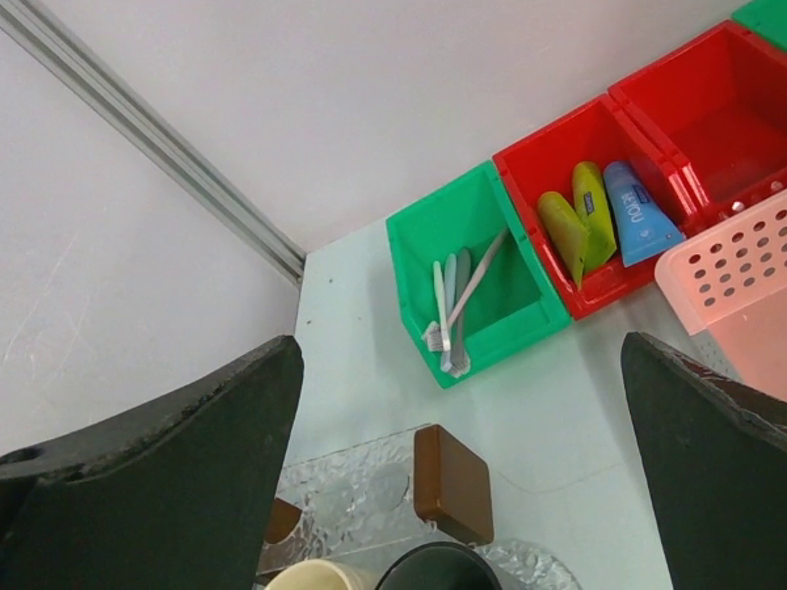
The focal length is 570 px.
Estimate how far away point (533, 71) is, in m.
0.627
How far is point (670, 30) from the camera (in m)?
0.605
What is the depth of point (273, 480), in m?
0.128
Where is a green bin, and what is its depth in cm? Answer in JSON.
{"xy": [455, 219], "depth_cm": 57.1}
